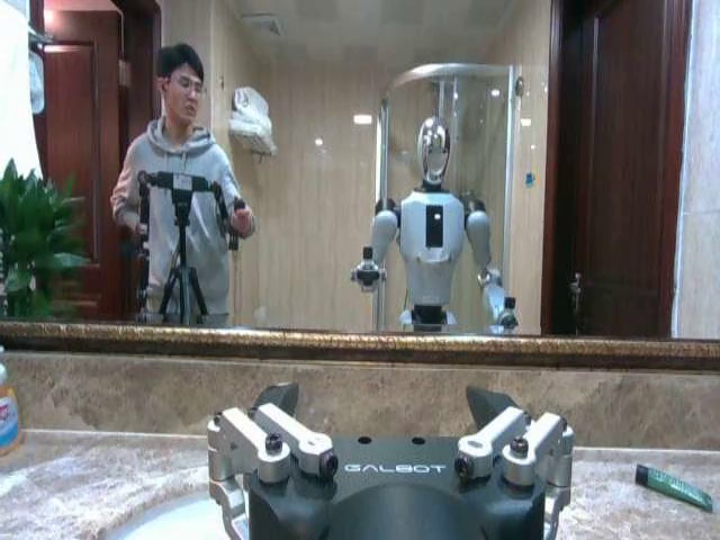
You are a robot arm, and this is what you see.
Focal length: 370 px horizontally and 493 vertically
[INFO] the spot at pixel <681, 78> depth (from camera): 1.3 m
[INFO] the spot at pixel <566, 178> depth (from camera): 1.8 m
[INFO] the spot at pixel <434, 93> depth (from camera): 2.3 m
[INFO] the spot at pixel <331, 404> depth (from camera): 0.7 m
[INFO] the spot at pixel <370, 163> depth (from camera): 2.9 m
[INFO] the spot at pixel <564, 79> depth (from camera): 1.8 m
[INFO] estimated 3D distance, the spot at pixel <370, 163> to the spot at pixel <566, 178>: 1.5 m
